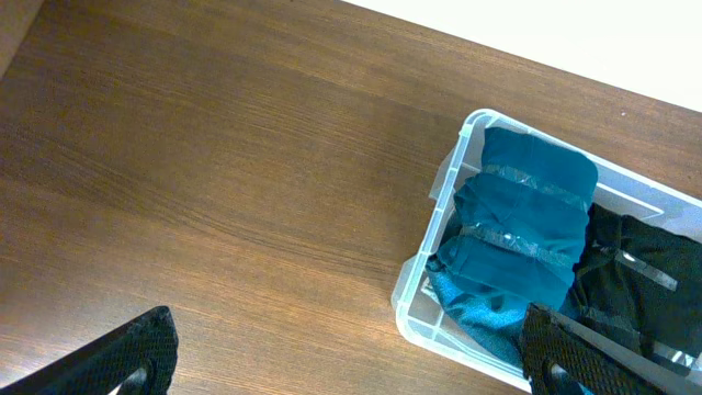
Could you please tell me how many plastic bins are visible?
There is one plastic bin visible.

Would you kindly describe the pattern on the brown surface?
It has a streaky wood grain pattern.

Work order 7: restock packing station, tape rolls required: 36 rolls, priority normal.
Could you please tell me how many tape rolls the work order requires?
36 rolls

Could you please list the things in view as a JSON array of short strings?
["wooden surface", "clear plastic bin", "blue wrapped bundle", "black wrapped bundle", "gripper fingers"]

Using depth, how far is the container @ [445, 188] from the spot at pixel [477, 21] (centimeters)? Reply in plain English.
Measured in 3D, the distance from the container @ [445, 188] to the spot at pixel [477, 21] is 31.0 cm.

